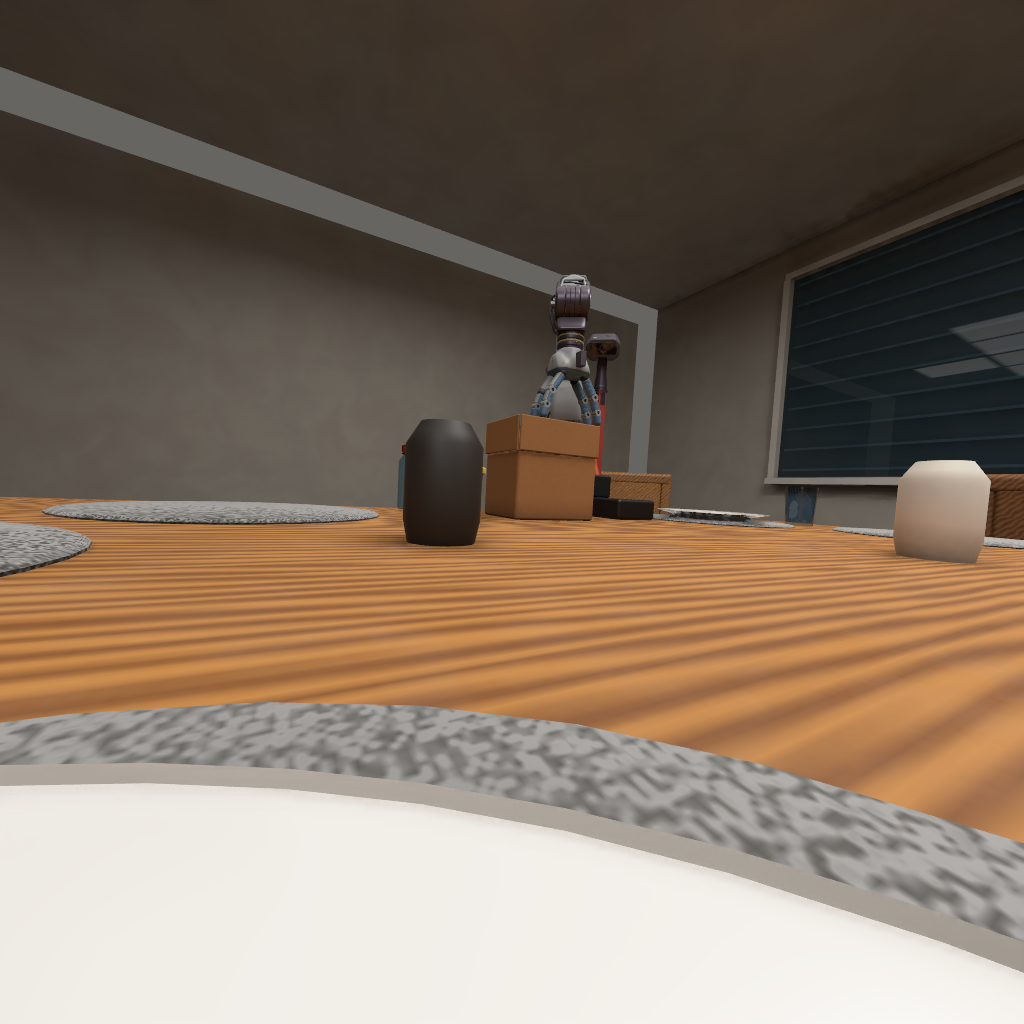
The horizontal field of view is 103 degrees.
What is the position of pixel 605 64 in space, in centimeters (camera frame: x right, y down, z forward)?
(47.3, -226.6, 203.1)

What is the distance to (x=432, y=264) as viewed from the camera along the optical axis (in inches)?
149.01

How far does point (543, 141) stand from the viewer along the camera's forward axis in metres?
2.494

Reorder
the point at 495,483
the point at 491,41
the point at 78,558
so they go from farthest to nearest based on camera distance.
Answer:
the point at 491,41 → the point at 495,483 → the point at 78,558

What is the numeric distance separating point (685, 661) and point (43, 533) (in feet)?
1.253

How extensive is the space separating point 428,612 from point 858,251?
419.5cm

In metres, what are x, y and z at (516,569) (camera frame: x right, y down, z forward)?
(0.003, 0.036, 0.250)

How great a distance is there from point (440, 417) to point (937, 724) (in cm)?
403.4

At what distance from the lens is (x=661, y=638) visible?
140 mm

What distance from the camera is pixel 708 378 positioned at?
13.280ft

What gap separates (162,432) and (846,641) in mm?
3935

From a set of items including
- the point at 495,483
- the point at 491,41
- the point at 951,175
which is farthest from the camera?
the point at 951,175

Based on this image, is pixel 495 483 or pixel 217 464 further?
pixel 217 464

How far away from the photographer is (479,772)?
0.062 m

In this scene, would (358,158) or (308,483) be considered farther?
(308,483)

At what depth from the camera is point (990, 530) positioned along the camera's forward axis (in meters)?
1.042

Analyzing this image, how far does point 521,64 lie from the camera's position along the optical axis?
205.2cm

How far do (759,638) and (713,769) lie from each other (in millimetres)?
98

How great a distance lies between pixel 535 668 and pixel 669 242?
4252 millimetres

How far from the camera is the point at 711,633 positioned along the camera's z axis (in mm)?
148

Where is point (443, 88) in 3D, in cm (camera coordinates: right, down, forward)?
(-37.5, -232.0, 219.7)

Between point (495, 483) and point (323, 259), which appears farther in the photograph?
point (323, 259)

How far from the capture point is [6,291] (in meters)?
2.542
